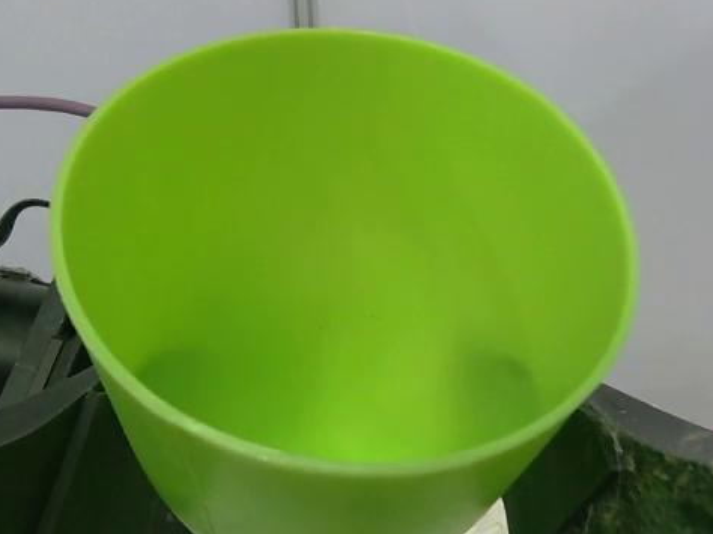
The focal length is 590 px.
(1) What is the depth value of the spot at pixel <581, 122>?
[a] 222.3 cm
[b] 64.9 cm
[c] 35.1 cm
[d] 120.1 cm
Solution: b
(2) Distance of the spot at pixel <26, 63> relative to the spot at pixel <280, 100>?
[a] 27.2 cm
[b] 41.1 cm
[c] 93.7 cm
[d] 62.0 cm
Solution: d
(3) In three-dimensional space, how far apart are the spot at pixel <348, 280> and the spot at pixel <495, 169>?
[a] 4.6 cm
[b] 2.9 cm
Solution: a
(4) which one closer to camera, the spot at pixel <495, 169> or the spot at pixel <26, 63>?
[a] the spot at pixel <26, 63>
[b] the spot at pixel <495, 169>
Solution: b
